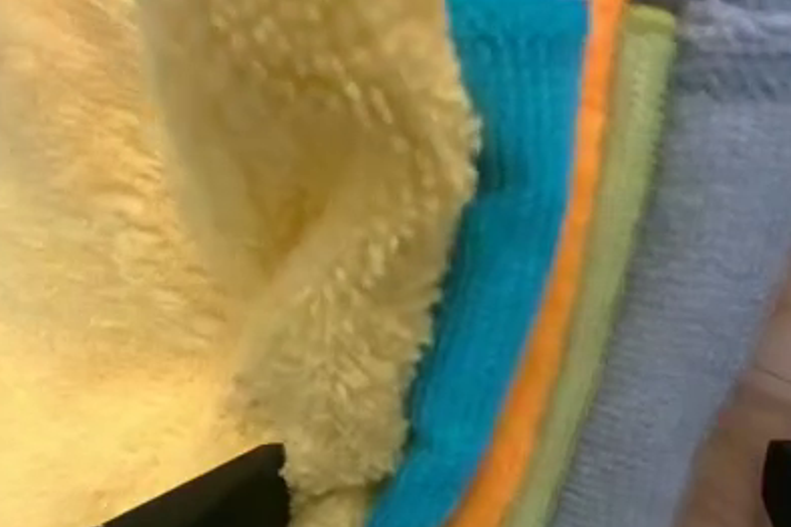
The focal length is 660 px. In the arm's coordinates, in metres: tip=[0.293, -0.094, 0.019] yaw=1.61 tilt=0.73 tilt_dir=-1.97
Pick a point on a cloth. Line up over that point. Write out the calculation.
Cloth: pixel (508, 214)
Where the gripper would land: (587, 451)
Error right in the image ≈ 0.007 m, after correcting for the viewing angle (in raw pixels, the point is left of the landing spot)
Error up in the image ≈ 0.040 m
Image right, in the arm's axes = (cos(yaw), sin(yaw)) = (cos(1.61), sin(1.61)) = (-0.039, 0.999)
Image up, in the arm's axes = (-sin(yaw), cos(yaw)) = (-0.999, -0.039)
Move = error right × image right + error up × image up = 0.007 × (-0.039, 0.999) + 0.040 × (-0.999, -0.039) = (-0.040, 0.005) m
Goal = tip + move = (0.293, -0.094) + (-0.040, 0.005) = (0.253, -0.089) m
Distance to move = √((-0.040)² + 0.005²) = 0.040 m
Lined up already (within 0.02 m)? 0.040 ≥ 0.02, so no
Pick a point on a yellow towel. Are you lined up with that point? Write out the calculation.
Yellow towel: pixel (109, 393)
Where the gripper would land: (587, 451)
Error right in the image ≈ -0.088 m
Error up in the image ≈ 0.008 m
Image right, in the arm's axes = (cos(yaw), sin(yaw)) = (cos(1.61), sin(1.61)) = (-0.039, 0.999)
Image up, in the arm's axes = (-sin(yaw), cos(yaw)) = (-0.999, -0.039)
Move = error right × image right + error up × image up = -0.088 × (-0.039, 0.999) + 0.008 × (-0.999, -0.039) = (-0.005, -0.088) m
Goal = tip + move = (0.293, -0.094) + (-0.005, -0.088) = (0.288, -0.182) m
Distance to move = √((-0.005)² + (-0.088)²) = 0.088 m
Lined up (within 0.02 m)? 0.088 ≥ 0.02, so no
